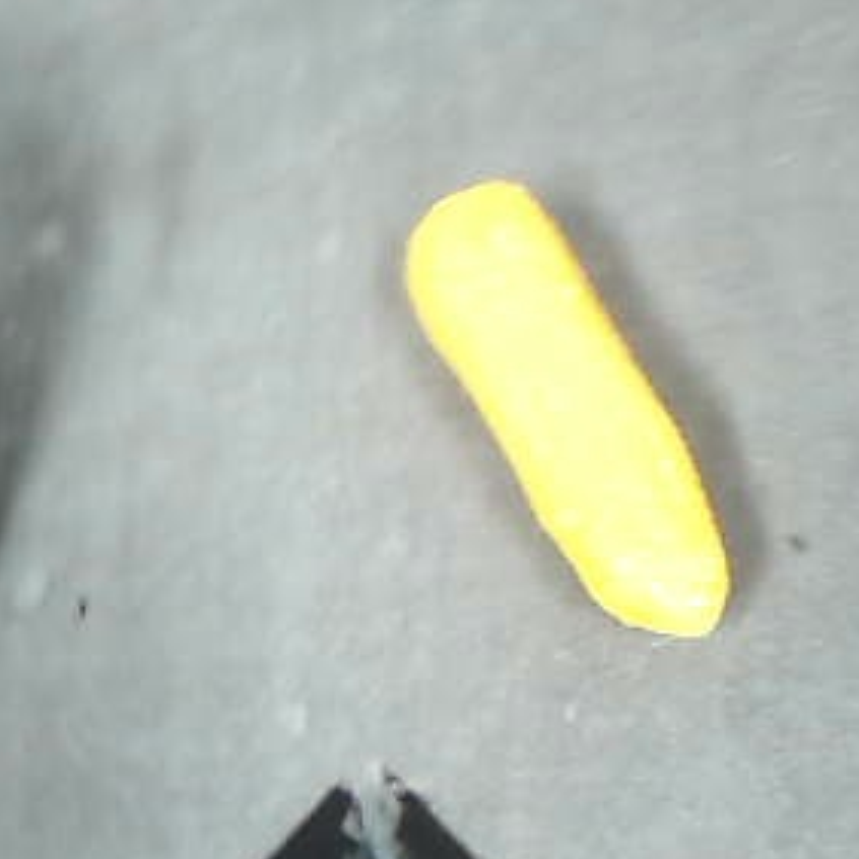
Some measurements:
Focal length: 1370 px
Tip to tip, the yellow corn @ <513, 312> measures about 13.0 centimeters.
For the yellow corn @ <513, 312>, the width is 3.8 centimeters.
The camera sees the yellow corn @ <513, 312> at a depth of 33.7 centimeters.
